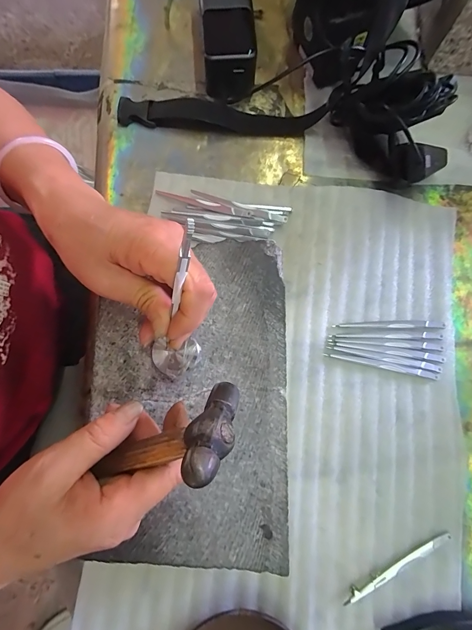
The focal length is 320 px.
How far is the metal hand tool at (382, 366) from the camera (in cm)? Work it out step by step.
Edge pixels: (325, 352), (438, 377)
Actual size across the view: about 11.0 cm
Apparent size = sqrt((438 - 325)^2 + (377 - 352)^2) = 116 px
Distance = focal length * actual size / apparent size = 320 * 11.0 / 116 = 30.3 cm
